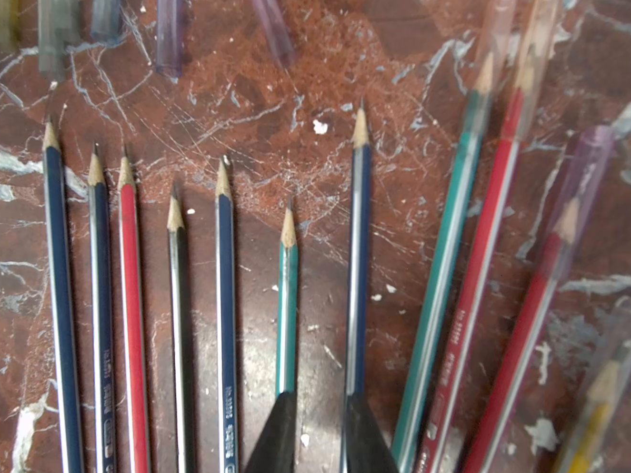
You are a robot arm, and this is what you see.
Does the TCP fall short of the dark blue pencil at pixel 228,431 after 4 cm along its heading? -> no
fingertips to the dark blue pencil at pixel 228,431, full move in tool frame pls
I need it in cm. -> It's 3.6 cm left, 3.6 cm down and 1.5 cm forward.
